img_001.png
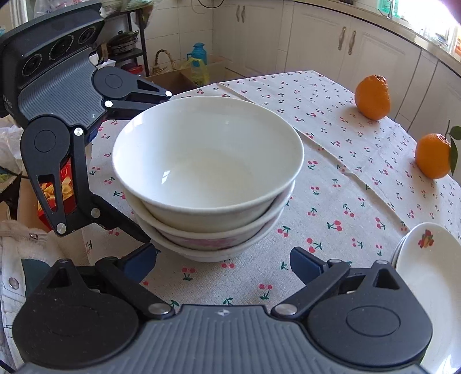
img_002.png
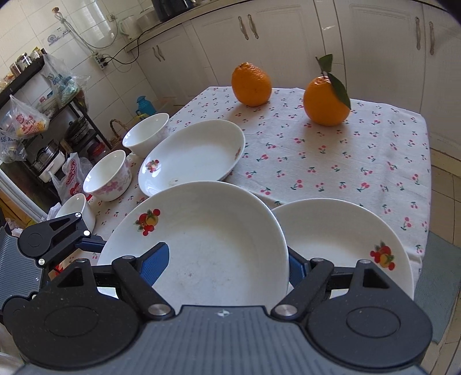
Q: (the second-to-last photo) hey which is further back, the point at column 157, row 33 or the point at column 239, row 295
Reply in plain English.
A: The point at column 157, row 33 is farther.
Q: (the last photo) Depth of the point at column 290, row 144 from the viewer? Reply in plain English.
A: I'd say 31 centimeters.
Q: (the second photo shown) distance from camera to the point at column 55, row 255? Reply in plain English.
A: It's about 16 centimeters away.
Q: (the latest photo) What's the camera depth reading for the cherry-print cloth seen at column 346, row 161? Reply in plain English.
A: The depth is 26 centimeters.
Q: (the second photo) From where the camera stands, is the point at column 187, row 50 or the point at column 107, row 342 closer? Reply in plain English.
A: The point at column 107, row 342, it seems.
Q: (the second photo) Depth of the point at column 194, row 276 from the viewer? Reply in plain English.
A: The point at column 194, row 276 sits about 16 centimeters away.
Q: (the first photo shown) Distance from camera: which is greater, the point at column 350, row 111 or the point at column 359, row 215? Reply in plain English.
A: The point at column 350, row 111 is the more distant one.
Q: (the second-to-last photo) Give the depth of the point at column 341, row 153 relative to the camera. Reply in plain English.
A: About 26 centimeters.
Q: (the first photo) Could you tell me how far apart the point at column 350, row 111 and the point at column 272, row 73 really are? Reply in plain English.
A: Looks like 113 centimeters.
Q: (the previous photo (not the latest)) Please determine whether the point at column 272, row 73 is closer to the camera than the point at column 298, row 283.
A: no
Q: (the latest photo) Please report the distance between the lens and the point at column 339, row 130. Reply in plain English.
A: I'd say 30 centimeters.
